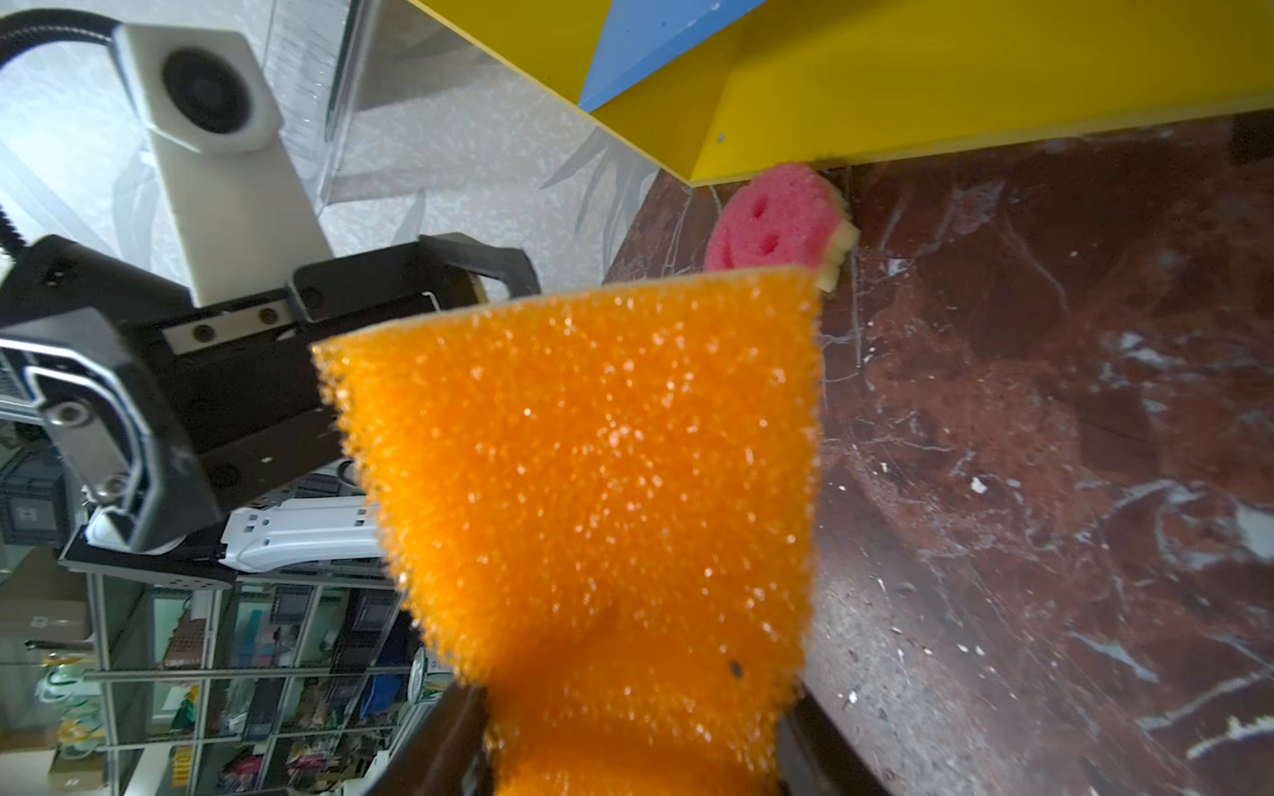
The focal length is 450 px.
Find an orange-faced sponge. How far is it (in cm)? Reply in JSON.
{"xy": [581, 440], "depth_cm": 6.2}
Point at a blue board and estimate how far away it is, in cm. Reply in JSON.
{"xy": [652, 31], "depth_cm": 28.6}
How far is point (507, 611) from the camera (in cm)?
6.7
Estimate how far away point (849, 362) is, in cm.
27.1
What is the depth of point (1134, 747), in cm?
14.8
